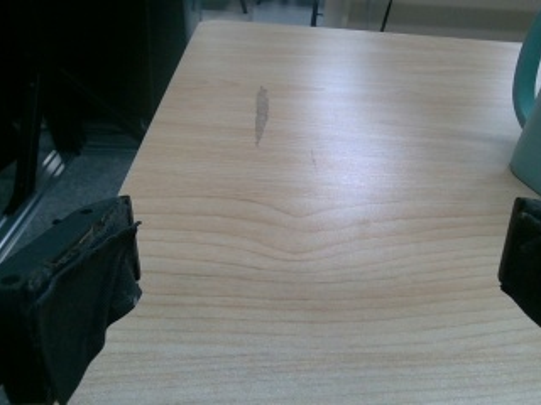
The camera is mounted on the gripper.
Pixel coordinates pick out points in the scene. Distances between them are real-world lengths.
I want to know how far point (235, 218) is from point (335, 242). 50 millimeters.
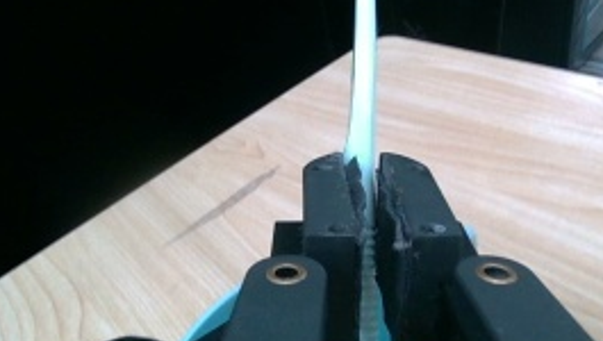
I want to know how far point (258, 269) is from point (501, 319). 34 millimeters.
